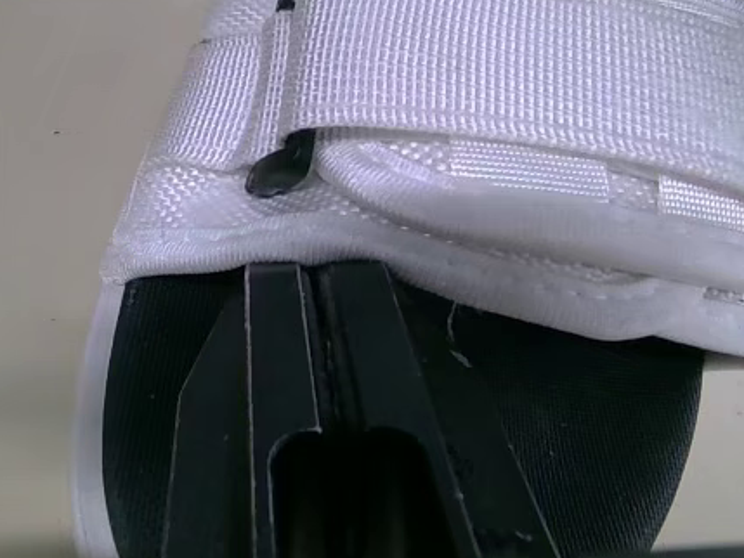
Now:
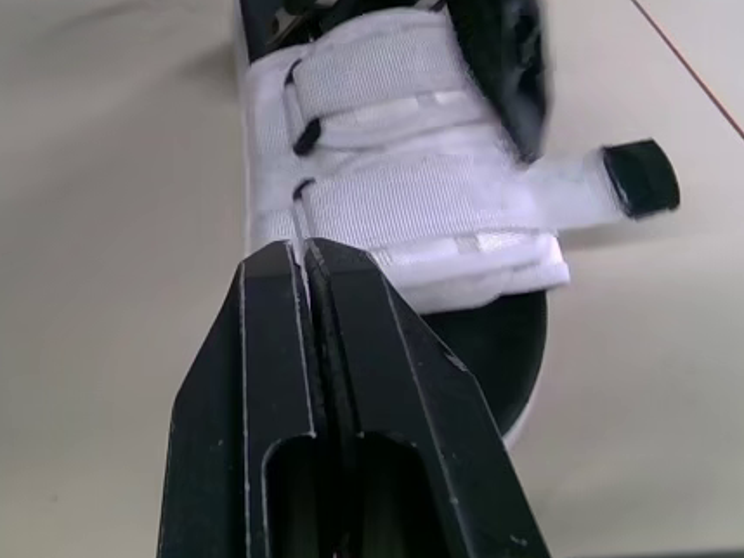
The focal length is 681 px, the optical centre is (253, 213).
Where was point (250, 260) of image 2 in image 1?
on the gripper
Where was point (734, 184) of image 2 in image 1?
out of view
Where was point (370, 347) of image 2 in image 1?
on the gripper
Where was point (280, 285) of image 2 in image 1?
on the gripper
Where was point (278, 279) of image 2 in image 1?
on the gripper
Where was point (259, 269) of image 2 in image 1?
on the gripper
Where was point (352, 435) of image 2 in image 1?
on the gripper
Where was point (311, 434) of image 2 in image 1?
on the gripper
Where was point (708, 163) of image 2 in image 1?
out of view
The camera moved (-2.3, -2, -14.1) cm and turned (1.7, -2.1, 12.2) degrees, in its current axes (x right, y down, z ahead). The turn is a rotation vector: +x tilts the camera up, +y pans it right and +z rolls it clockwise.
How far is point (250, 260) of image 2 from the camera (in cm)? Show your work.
In image 1: it moves with the camera, so can't triangulate
Depth by eye: about 8.8 cm
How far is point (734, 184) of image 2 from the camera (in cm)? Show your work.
In image 1: out of view, so can't triangulate
Depth by eye: about 24.8 cm
